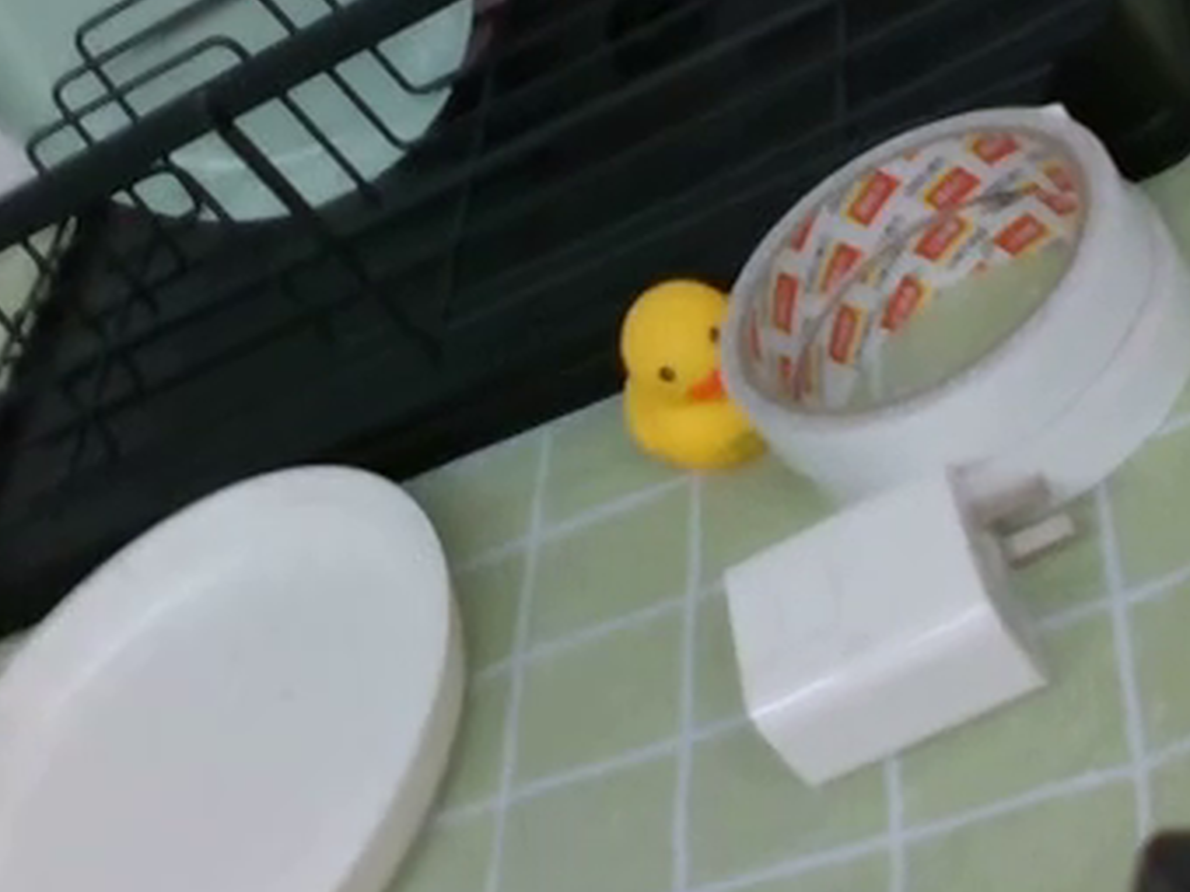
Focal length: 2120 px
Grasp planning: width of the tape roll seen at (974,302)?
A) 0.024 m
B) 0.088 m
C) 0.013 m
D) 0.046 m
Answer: B
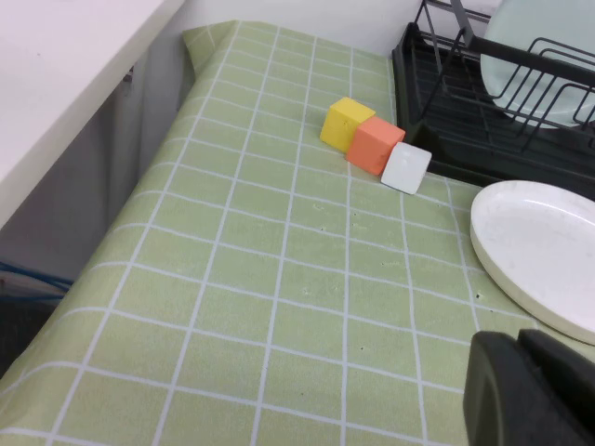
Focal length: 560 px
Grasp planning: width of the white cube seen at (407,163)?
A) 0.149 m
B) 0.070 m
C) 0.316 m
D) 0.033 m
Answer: D
